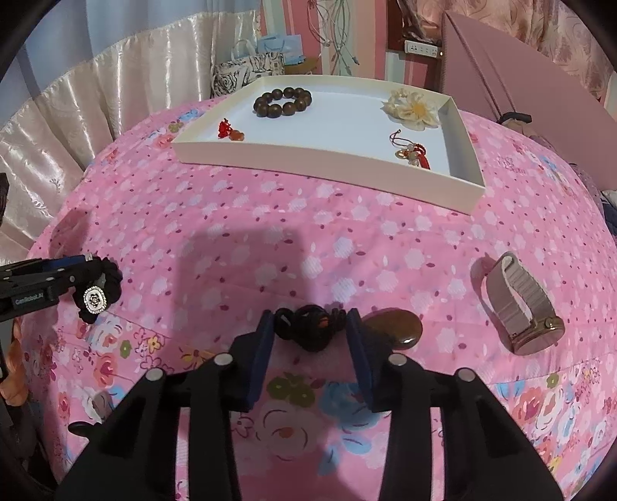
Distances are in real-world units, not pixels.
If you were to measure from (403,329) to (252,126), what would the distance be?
11.64 inches

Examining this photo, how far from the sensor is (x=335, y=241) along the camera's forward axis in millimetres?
170

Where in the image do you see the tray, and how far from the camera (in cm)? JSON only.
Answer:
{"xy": [309, 158], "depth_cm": 19.3}

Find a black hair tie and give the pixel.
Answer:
(309, 328)

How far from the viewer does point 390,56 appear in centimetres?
72.4

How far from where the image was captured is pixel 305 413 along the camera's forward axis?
10.7 cm

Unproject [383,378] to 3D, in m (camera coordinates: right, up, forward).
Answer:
(0.025, -0.043, 0.070)

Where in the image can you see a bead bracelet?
[282,101]

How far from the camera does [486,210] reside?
0.174 meters

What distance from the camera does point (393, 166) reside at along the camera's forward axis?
170mm

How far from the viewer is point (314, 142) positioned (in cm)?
24.4

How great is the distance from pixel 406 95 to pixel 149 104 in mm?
607

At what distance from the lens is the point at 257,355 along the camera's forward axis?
0.267 feet

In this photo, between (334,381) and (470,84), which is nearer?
(334,381)

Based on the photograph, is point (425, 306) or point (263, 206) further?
point (263, 206)

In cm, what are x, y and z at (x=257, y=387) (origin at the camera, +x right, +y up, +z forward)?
(-1.8, -4.7, 7.2)

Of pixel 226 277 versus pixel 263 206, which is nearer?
pixel 226 277

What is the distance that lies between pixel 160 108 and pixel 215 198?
546 millimetres

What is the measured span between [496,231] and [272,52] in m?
0.784

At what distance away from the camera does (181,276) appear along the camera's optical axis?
0.533 feet
